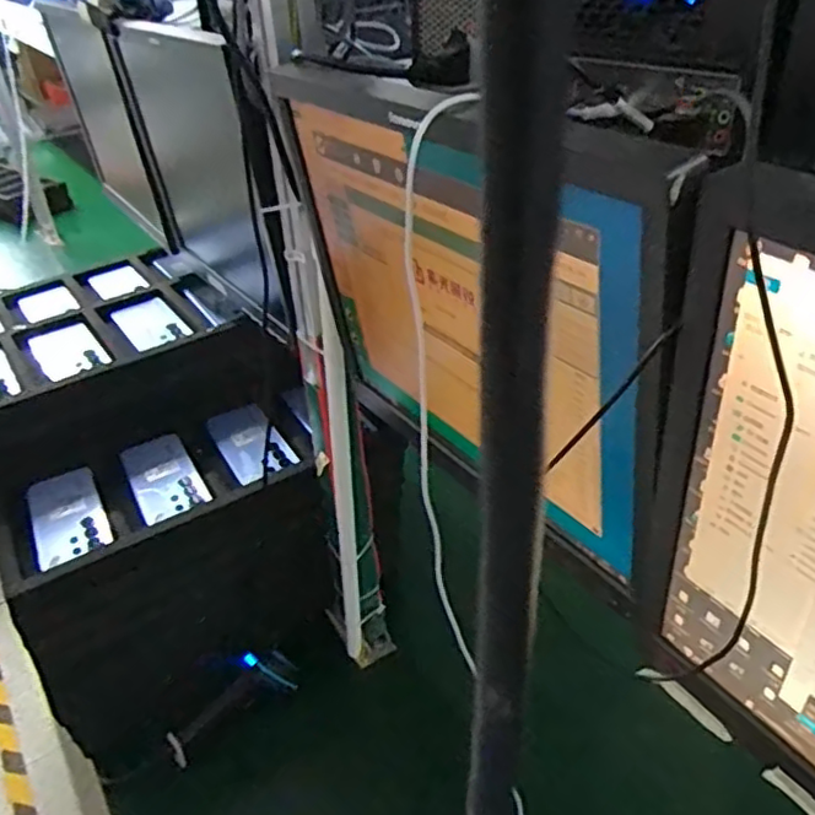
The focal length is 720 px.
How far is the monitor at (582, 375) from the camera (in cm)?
50.7
